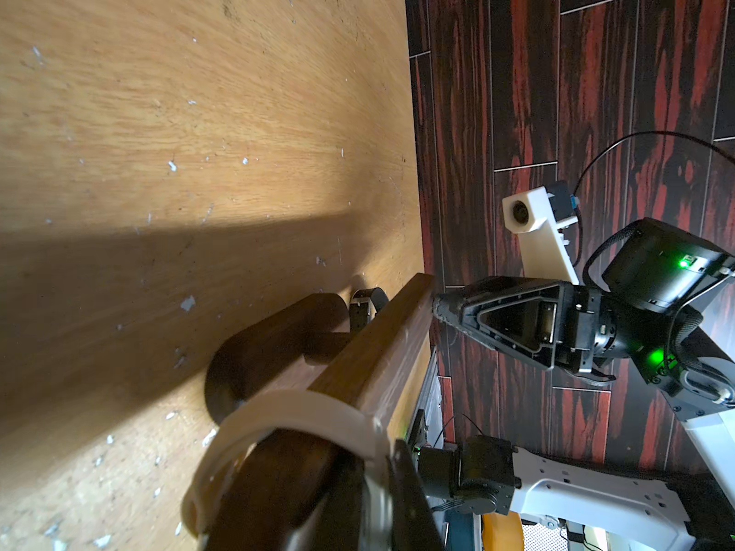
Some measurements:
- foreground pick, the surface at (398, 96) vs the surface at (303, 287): The surface at (303, 287)
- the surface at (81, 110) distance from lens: 4.3in
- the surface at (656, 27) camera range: 19.5in
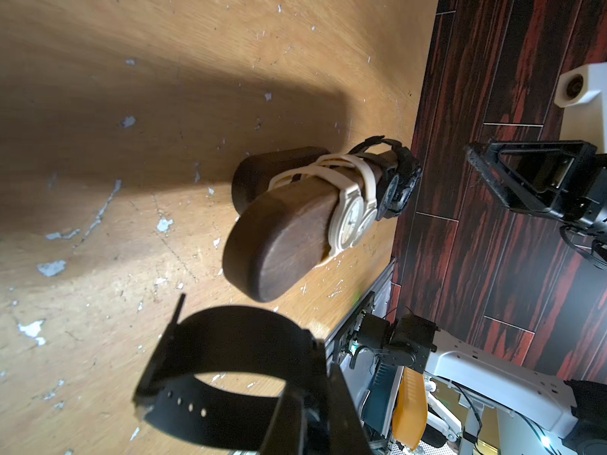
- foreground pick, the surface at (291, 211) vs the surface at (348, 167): The surface at (291, 211)
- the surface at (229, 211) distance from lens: 7.6in
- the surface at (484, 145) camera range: 10.0in
